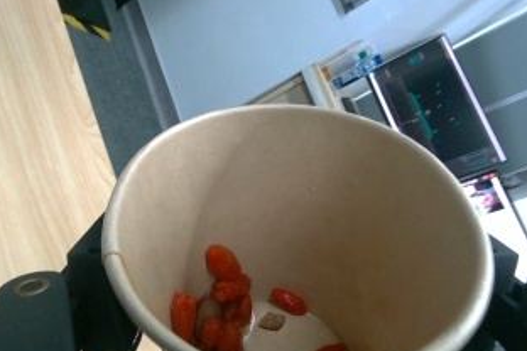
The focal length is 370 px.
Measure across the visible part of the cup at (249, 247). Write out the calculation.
True size ≈ 7.2 cm
Edge pixels: (103, 247), (488, 247)
Size in pixels = 488 − 103 = 385 px
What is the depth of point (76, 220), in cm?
43.3
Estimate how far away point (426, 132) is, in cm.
165.0
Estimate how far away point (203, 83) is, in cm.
163.1
